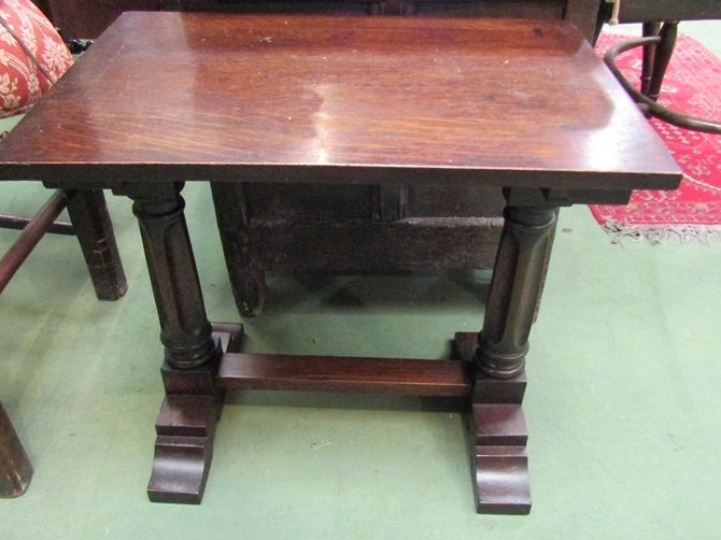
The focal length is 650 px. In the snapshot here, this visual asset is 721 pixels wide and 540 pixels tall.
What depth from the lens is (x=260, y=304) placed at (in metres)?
1.40

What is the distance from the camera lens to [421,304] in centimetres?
142

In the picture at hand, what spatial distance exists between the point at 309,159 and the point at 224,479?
623 millimetres

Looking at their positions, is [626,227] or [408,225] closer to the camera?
[408,225]

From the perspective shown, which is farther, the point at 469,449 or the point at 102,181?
the point at 469,449

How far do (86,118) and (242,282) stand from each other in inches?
24.3

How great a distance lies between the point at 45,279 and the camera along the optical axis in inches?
59.0

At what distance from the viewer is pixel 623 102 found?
780 mm

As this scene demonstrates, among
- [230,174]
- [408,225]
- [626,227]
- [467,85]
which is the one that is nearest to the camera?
[230,174]

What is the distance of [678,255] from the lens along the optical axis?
61.3 inches

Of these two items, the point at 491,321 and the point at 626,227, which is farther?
the point at 626,227

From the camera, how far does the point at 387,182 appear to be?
0.68 m

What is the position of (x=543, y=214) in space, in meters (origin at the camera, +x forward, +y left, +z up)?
(0.86, -0.24, 0.07)

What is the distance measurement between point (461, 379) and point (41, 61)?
0.84 m

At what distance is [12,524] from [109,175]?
0.63 metres

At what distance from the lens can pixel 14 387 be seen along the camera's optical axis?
4.00 feet

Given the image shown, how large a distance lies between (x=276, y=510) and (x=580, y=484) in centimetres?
49

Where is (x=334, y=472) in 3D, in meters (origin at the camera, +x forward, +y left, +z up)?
(1.07, 0.04, -0.33)

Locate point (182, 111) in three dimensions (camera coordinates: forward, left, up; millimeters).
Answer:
(765, 207, 185)

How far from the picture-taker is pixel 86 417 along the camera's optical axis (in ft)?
3.82

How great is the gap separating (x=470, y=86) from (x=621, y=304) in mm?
788

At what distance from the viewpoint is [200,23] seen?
1003mm

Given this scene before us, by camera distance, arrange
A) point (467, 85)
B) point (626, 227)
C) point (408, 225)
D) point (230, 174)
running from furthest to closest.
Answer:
point (626, 227), point (408, 225), point (467, 85), point (230, 174)
